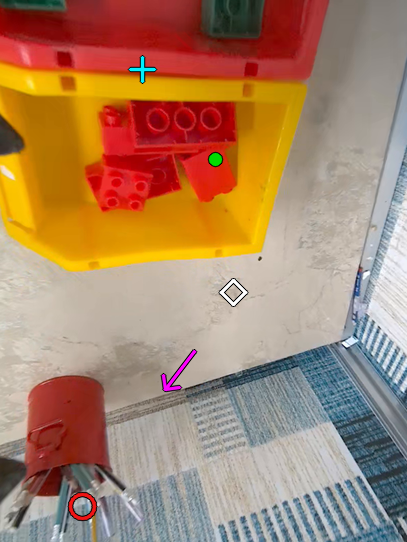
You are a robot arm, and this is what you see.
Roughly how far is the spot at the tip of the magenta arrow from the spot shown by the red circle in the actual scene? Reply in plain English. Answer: Roughly 8.2 inches in a straight line.
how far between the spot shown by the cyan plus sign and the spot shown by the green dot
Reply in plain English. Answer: About 3.8 inches apart.
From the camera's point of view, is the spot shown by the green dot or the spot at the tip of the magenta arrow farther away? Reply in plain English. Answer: The spot at the tip of the magenta arrow, by depth.
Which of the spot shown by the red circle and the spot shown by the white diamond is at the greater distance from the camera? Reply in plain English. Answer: The spot shown by the red circle is the farther one.
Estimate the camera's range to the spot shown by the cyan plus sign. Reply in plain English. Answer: It's roughly 7.2 inches from the lens.
